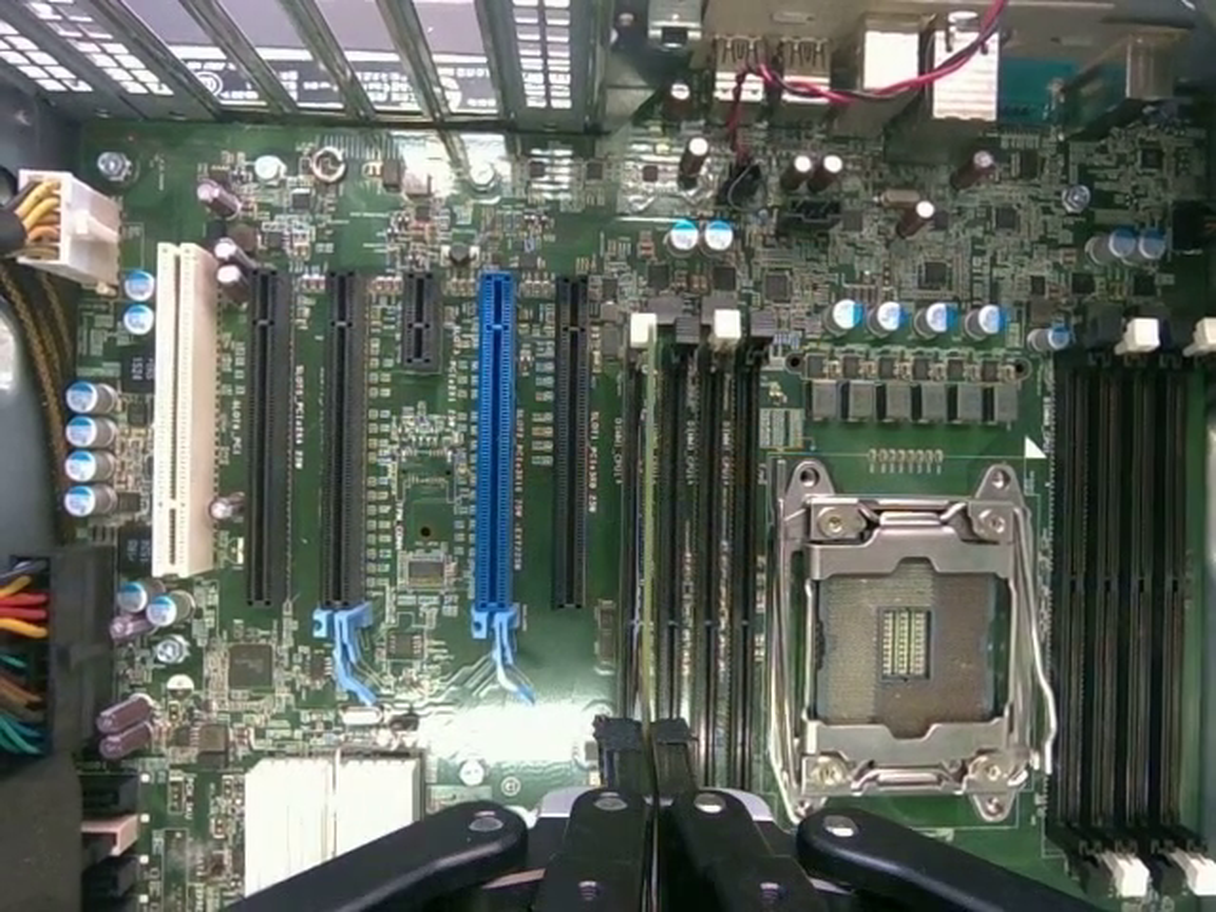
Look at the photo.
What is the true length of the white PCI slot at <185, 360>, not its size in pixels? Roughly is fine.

About 3 inches, I think.

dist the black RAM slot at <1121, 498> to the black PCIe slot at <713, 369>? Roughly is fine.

Looks like 5 inches.

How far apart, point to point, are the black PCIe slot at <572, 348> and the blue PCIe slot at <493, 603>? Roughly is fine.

Just about 3 inches.

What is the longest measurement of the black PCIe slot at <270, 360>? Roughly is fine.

Estimated 3 inches.

